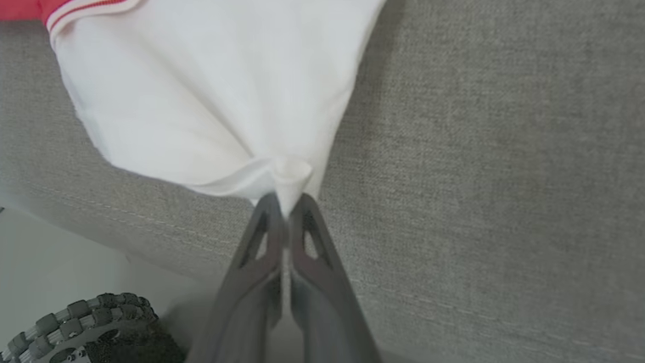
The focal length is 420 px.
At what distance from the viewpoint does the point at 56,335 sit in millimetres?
292

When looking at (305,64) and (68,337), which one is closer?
(305,64)

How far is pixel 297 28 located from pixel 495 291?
0.305 feet

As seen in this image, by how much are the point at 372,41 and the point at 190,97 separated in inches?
2.40

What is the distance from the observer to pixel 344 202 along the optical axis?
137 millimetres

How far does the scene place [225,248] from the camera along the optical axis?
0.16 meters

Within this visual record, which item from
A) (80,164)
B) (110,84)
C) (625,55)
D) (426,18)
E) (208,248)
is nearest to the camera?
(625,55)

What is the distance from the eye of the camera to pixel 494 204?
0.11 metres

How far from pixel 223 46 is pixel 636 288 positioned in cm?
12.9

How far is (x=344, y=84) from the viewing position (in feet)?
0.37

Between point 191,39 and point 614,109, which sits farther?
point 191,39

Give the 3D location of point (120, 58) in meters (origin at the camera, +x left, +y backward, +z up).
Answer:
(0.075, -0.146, 0.046)

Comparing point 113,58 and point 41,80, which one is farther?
point 41,80

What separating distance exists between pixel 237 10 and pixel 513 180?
3.78 inches

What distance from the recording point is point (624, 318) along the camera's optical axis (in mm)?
101

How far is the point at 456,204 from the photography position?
118 millimetres

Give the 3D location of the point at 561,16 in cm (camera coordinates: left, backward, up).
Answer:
(-6.1, -10.6, 4.2)

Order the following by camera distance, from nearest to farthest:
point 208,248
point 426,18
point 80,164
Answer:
point 426,18, point 208,248, point 80,164

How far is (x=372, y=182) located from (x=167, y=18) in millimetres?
92

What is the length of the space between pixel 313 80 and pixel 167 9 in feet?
0.22

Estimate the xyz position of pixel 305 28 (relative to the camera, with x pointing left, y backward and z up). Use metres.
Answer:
(0.005, -0.120, 0.045)

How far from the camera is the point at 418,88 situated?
0.12m

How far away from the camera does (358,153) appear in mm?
132
